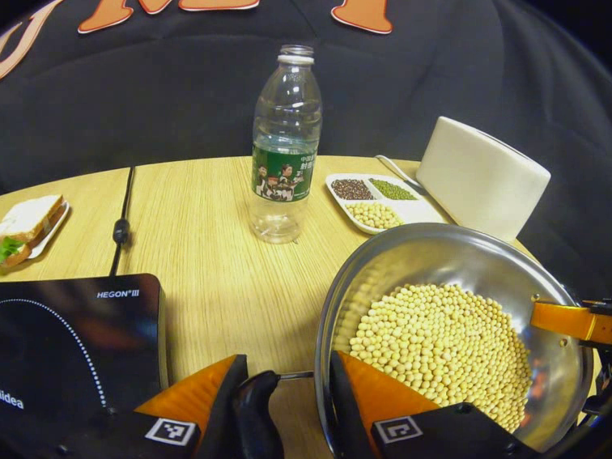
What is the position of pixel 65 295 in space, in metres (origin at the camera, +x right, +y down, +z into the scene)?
(-0.168, 0.050, 0.117)

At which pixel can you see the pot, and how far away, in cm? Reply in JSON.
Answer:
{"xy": [452, 328], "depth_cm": 18.6}

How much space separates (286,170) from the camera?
190 millimetres

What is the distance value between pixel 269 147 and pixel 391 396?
0.19 m

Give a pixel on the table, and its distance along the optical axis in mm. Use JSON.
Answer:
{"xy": [210, 272], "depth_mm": 218}

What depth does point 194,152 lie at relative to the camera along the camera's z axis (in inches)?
17.65

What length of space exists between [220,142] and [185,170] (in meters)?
0.12

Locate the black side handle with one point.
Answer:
[261,433]

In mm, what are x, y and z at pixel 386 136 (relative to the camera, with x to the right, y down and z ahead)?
(196, -253, 564)

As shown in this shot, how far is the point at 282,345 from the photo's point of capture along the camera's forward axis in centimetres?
17.4

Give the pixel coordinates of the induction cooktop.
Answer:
(54, 345)

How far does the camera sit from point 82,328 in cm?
10.5

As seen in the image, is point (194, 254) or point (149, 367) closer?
point (149, 367)

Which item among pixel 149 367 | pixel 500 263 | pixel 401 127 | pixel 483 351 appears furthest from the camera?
pixel 401 127

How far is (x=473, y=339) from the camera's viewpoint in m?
0.17

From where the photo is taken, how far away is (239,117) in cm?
43.4

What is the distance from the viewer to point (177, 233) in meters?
0.25

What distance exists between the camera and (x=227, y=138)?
1.488 feet

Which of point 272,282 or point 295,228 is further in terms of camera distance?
point 295,228

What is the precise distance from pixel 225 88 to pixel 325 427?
51.2 cm

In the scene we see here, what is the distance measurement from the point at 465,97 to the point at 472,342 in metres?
0.67
